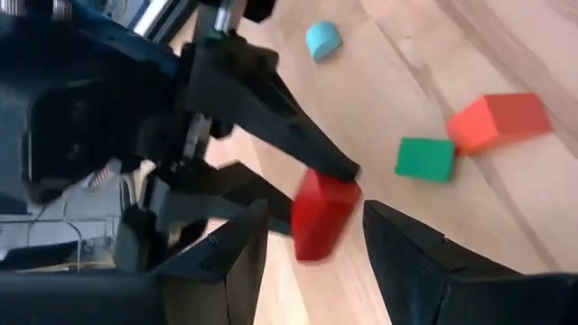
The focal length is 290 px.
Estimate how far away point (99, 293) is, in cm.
3.5
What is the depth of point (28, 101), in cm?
9.0
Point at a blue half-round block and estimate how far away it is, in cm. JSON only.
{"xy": [323, 39], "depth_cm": 30.1}
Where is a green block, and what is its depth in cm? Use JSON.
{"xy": [426, 153], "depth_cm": 21.2}
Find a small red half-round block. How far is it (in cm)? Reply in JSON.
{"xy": [328, 197], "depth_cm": 11.1}
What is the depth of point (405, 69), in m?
0.257
